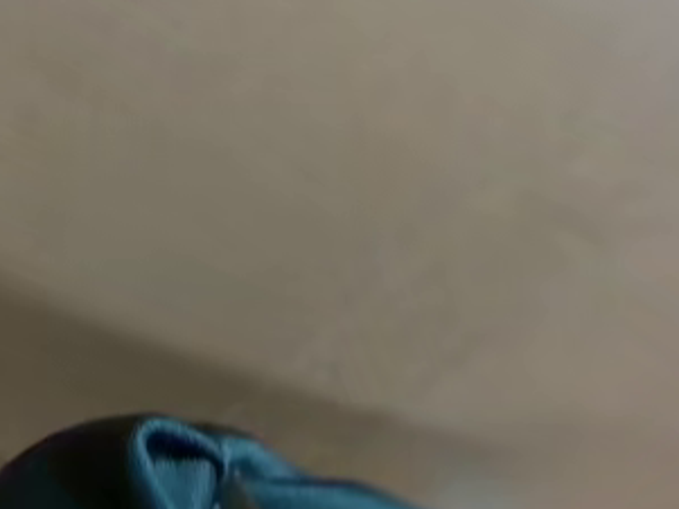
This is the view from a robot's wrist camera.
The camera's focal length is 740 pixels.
> Could you check if pixel [461, 291] is closer to the camera than 380 mm? Return JSON.
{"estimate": false}
> What depth does the camera see pixel [519, 120] at? Give it in mm. Return JSON.
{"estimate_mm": 438}
> Which is more close to camera, pixel [452, 120] or pixel [535, 433]? Return JSON.
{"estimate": "pixel [452, 120]"}
> Give me the range from the camera to pixel [310, 325]. Give it in mm. Return JSON.
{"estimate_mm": 535}
> Roughly how far is pixel [519, 120] from pixel [535, 433] in the actual scene? Give it in mm. Return JSON.
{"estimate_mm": 397}
> Camera-to-pixel [359, 111] range? Give it in mm. Return JSON.
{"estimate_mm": 403}
> Pixel [574, 359] is less than 1400 mm from camera, true? Return JSON.
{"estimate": true}
